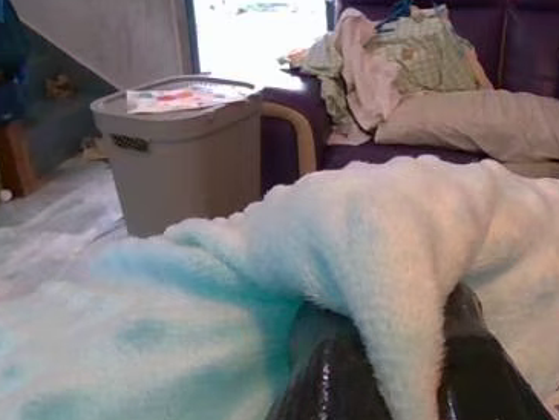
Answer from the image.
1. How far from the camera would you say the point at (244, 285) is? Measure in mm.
109 mm
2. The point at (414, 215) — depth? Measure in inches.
3.4 in
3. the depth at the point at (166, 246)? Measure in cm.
12.0 cm
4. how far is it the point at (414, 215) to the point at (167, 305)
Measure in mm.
48 mm
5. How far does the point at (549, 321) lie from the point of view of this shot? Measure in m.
0.121 m
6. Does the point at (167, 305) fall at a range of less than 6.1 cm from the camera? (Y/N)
N
